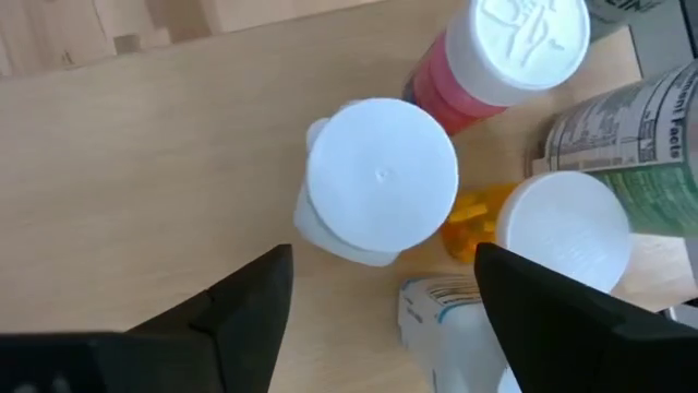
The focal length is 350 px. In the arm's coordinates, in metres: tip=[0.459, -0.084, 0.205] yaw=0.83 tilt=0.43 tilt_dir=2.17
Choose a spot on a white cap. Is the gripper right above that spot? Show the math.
White cap: at (381, 179)
Going straight down, the gripper lands at: (391, 257)
Error right in the image ≈ -0.006 m
Error up in the image ≈ 0.022 m
Image right, in the arm's axes = (cos(yaw), sin(yaw)) = (cos(0.83), sin(0.83)) = (0.675, 0.738)
Image up, in the arm's axes = (-sin(yaw), cos(yaw)) = (-0.738, 0.675)
Move = error right × image right + error up × image up = -0.006 × (0.675, 0.738) + 0.022 × (-0.738, 0.675) = (-0.020, 0.010) m
Target = tip + move = (0.459, -0.084) + (-0.020, 0.010) = (0.439, -0.074) m
Length of the move = √((-0.020)² + 0.010²) = 0.022 m
Lined up (within 0.02 m)? 0.022 ≥ 0.02, so no
